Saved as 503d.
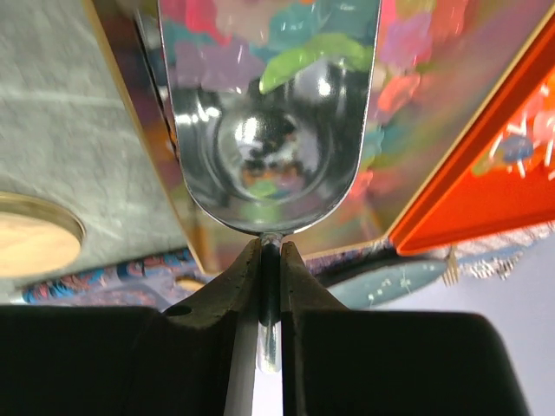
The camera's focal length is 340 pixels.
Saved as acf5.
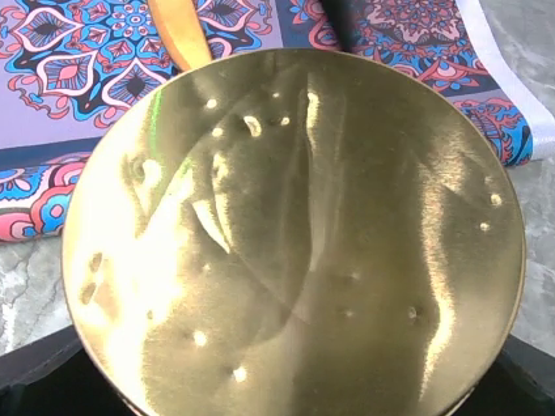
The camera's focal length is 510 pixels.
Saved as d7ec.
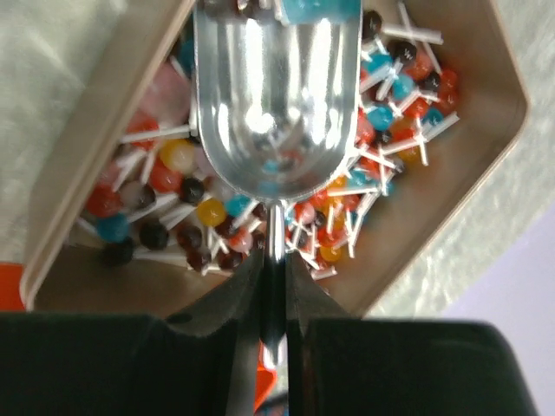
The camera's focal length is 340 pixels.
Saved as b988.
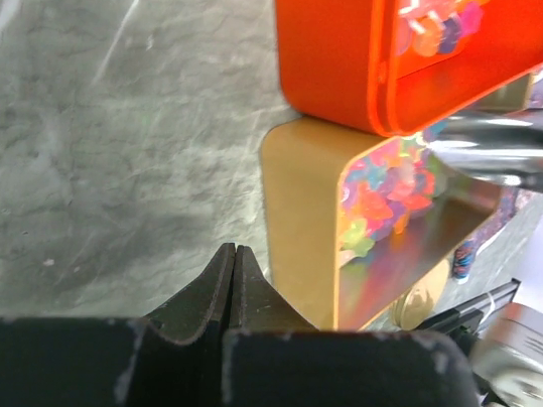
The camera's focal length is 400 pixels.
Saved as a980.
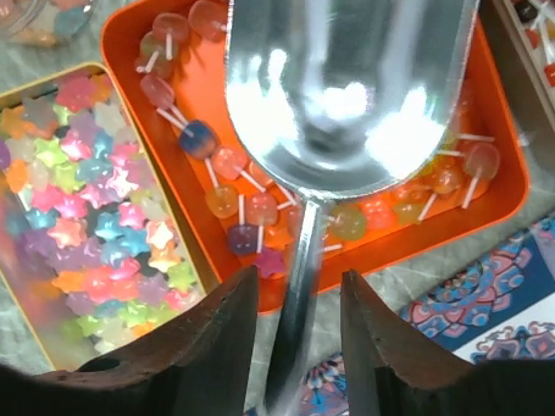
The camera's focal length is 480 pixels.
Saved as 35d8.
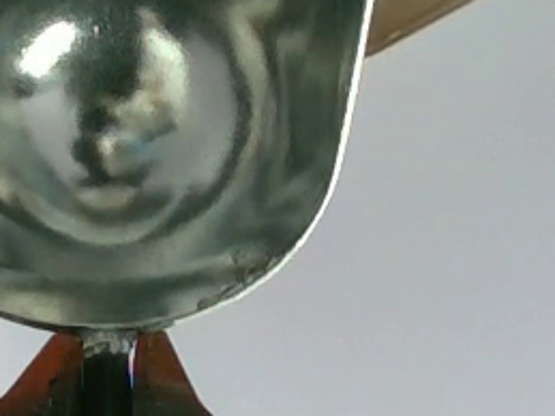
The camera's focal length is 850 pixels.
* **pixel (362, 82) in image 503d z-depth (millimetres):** 102
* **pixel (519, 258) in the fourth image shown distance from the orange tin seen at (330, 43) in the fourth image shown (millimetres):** 674
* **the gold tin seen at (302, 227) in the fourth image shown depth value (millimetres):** 191
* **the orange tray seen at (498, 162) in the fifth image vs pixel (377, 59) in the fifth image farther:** orange tray seen at (498, 162) in the fifth image
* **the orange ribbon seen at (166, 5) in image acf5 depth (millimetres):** 215
